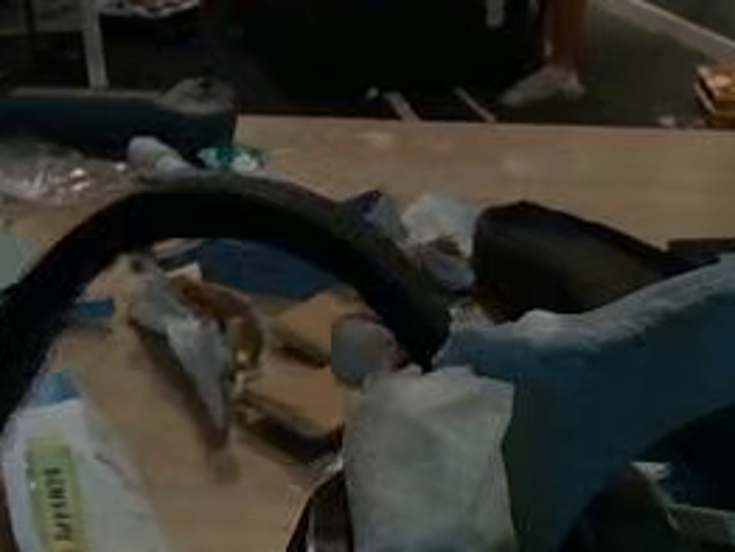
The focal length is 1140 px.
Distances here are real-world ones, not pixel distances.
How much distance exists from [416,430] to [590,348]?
14 millimetres

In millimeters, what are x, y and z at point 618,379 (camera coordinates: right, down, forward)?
(18, 8, 83)

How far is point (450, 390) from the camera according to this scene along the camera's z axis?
8.2cm

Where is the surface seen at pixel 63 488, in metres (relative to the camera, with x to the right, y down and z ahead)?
(-0.092, 0.065, 0.346)

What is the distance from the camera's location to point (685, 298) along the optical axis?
0.276ft

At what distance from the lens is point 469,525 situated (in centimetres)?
7.6

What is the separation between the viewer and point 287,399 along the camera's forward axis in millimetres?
421

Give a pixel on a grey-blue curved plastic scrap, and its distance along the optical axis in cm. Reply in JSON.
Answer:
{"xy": [657, 374], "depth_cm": 8.4}

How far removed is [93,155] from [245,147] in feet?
0.309

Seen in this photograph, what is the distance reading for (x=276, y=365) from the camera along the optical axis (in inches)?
18.22

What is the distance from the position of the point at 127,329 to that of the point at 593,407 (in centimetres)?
43.5

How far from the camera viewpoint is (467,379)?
0.083 meters

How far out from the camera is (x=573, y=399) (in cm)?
8.2

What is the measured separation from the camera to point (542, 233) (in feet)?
1.629
